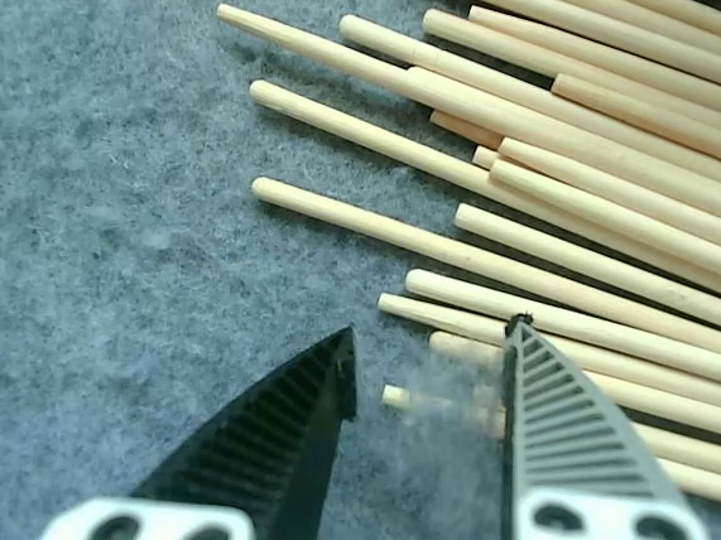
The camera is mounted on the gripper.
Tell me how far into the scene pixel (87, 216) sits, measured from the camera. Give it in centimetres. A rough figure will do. 15 centimetres, roughly.
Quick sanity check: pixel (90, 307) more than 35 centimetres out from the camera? No.
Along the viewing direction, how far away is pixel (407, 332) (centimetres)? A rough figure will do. Roughly 14 centimetres.
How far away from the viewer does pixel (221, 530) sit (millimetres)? 74 millimetres or so.
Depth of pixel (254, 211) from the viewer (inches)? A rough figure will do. 6 inches from the camera.
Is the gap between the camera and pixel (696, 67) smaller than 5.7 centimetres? No.
